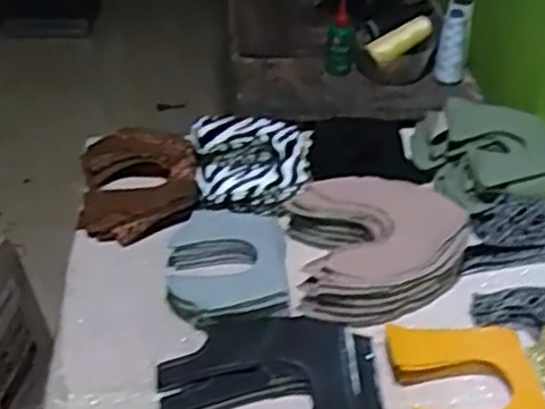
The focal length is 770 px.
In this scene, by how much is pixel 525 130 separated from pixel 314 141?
0.260 meters

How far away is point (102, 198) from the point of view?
917mm

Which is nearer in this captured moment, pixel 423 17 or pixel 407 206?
pixel 407 206

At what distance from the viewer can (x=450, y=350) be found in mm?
713

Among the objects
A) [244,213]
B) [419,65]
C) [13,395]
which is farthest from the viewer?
[13,395]

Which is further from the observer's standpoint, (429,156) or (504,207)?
(429,156)

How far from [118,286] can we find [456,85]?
0.617m

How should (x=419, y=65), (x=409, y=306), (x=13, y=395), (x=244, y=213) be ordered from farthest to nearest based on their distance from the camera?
(x=13, y=395) → (x=419, y=65) → (x=244, y=213) → (x=409, y=306)

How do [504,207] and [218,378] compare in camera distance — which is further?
[504,207]

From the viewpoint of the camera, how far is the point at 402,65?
1138 mm

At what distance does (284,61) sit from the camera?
1.156 meters

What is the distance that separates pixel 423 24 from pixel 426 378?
629mm

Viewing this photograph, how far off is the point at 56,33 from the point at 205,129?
1922 mm

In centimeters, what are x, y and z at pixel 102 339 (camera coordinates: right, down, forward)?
(-16.5, 13.1, 75.9)

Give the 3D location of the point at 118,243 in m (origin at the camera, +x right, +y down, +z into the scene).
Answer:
(-0.170, 0.043, 0.860)

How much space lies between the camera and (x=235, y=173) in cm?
89.0

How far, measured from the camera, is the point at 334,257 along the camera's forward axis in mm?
753

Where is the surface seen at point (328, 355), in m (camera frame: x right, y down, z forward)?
(0.050, 0.136, 0.690)

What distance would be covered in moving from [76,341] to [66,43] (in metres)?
2.016

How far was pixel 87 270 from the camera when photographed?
2.750ft

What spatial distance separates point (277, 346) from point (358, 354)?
0.248 feet

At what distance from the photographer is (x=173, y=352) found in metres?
0.723

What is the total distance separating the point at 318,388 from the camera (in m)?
0.675
